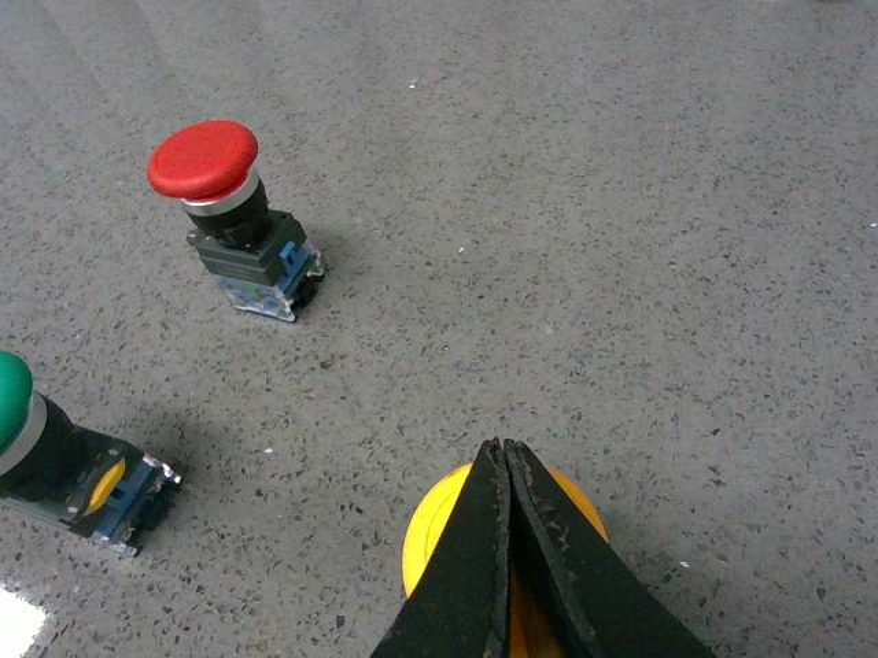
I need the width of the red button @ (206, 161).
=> 1.4 inches.
